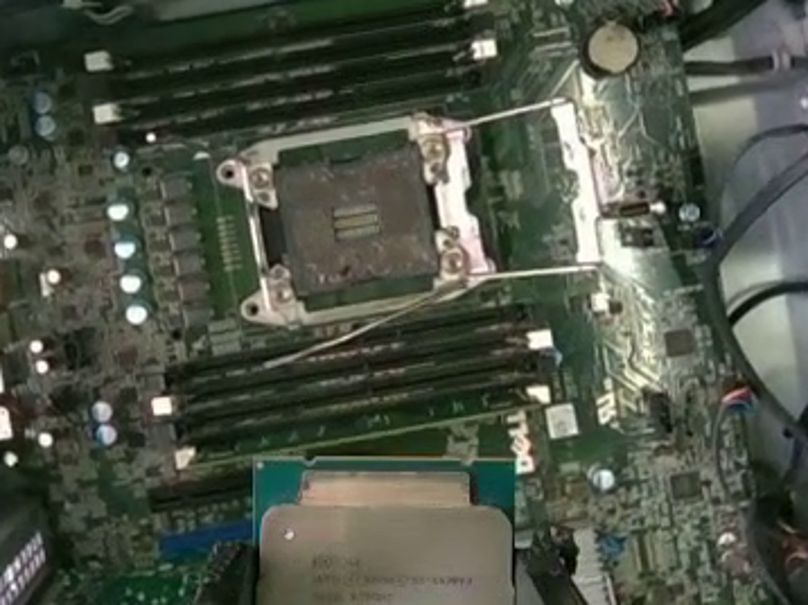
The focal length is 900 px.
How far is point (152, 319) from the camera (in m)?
0.36
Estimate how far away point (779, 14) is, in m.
0.39
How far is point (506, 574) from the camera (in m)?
0.15
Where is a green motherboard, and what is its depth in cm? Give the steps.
Position in the image: (436, 172)
Opposite edges: (7, 380), (698, 310)
Apparent size = sqrt((698 - 7)^2 + (380 - 310)^2) = 695 px
Actual size ≈ 28.2 cm
Depth = focal length * actual size / apparent size = 900 * 28.2 / 695 = 36.5 cm
